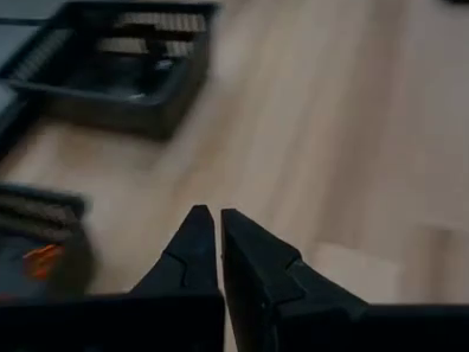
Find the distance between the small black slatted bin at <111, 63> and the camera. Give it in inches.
14.0 inches
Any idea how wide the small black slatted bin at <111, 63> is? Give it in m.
0.153 meters
